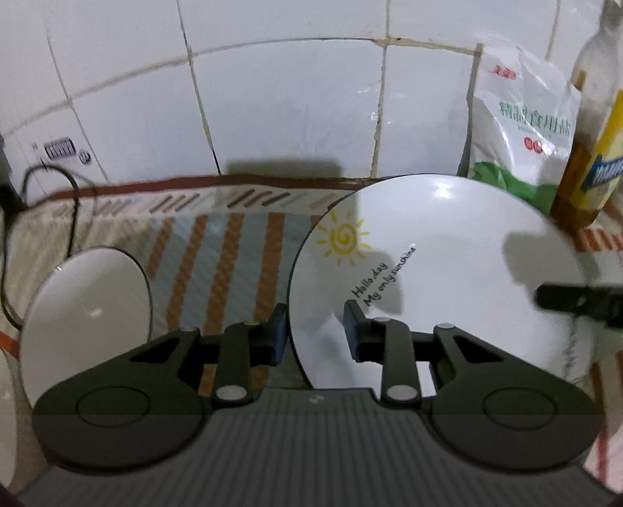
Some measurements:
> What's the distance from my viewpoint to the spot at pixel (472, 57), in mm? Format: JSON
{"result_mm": 169}
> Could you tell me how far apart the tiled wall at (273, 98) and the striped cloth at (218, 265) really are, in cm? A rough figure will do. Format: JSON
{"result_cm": 14}
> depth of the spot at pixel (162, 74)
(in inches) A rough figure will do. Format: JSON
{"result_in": 7}
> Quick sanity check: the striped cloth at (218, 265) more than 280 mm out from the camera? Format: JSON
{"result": false}
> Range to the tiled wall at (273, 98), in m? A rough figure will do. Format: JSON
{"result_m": 0.21}
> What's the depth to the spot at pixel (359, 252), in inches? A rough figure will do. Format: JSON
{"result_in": 7}
